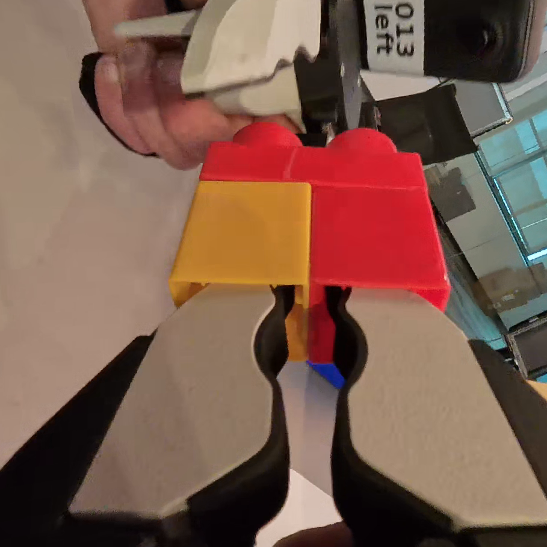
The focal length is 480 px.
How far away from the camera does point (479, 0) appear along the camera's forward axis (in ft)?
0.644

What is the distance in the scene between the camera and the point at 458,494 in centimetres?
6.5

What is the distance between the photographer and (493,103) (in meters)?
1.827

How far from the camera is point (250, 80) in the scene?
0.125m

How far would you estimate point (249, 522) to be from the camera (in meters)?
0.073

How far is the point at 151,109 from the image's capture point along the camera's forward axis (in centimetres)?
21.0

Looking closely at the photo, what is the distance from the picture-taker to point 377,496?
2.68 inches

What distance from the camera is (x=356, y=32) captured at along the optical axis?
233 millimetres
